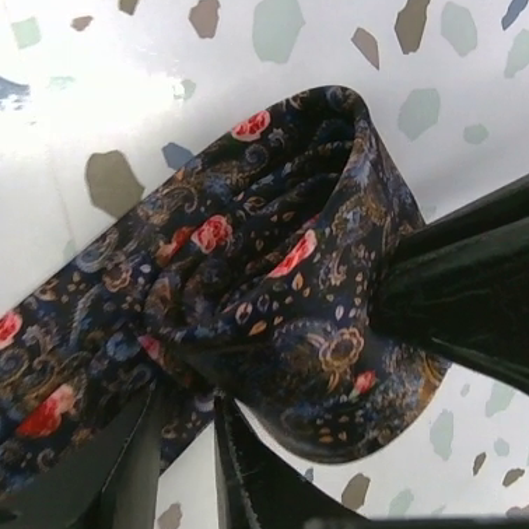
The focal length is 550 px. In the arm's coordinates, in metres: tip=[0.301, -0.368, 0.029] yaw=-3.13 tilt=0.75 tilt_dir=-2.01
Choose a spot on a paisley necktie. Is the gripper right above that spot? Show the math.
Paisley necktie: at (209, 256)
Where the gripper would land: (177, 398)
Error right in the image ≈ 0.006 m
Error up in the image ≈ 0.040 m
Image right, in the arm's axes = (cos(yaw), sin(yaw)) = (cos(-3.13), sin(-3.13)) = (-1.000, -0.012)
Image up, in the arm's axes = (-sin(yaw), cos(yaw)) = (0.012, -1.000)
Move = error right × image right + error up × image up = 0.006 × (-1.000, -0.012) + 0.040 × (0.012, -1.000) = (-0.006, -0.040) m
Target = tip + move = (0.301, -0.368) + (-0.006, -0.040) = (0.295, -0.408) m
Length of the move = √((-0.006)² + (-0.040)²) = 0.040 m
Lined up (within 0.02 m)? 0.040 ≥ 0.02, so no
